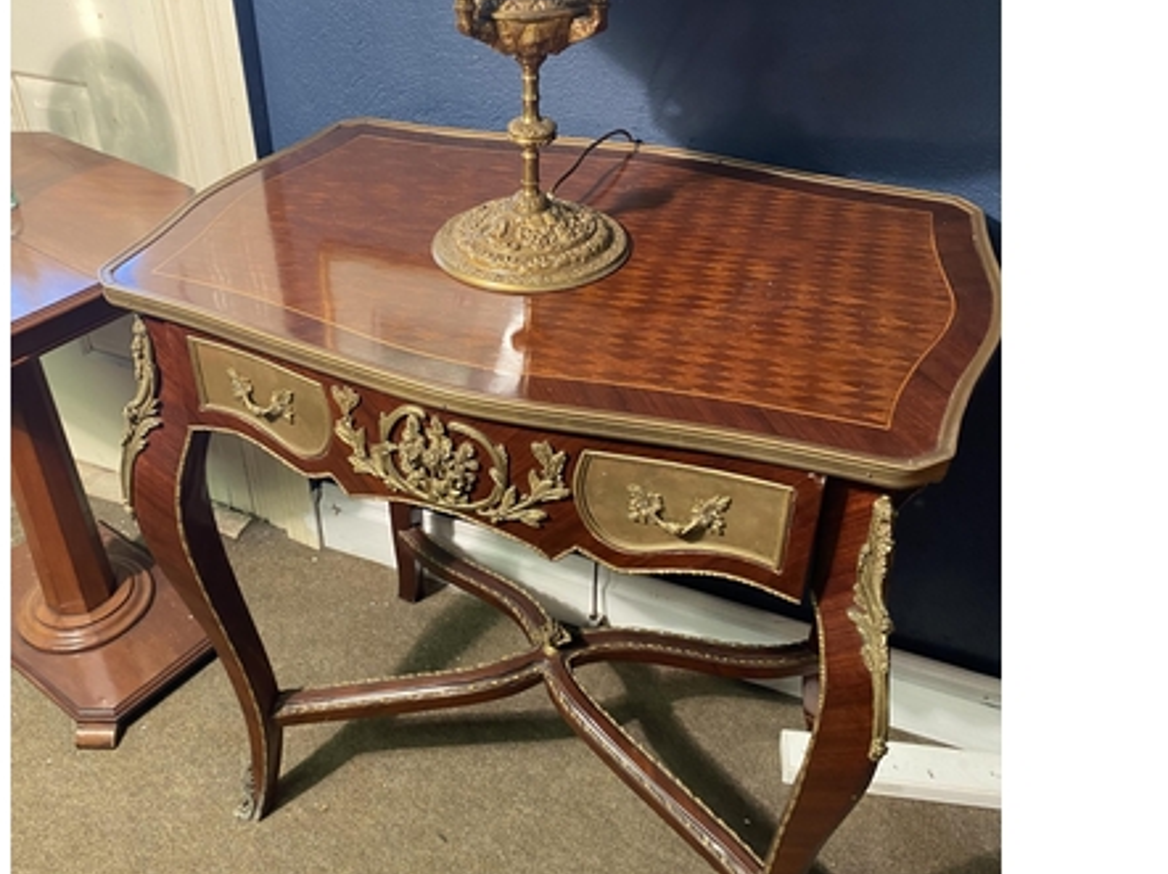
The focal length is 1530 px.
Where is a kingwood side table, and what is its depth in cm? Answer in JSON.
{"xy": [64, 547], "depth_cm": 205.5}
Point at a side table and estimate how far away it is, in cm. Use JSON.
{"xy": [577, 431], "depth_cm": 133.9}
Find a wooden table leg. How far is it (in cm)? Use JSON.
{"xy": [199, 569], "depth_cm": 167.9}
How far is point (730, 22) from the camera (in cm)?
164.8
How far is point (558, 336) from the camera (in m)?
1.409
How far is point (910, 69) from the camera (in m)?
1.597
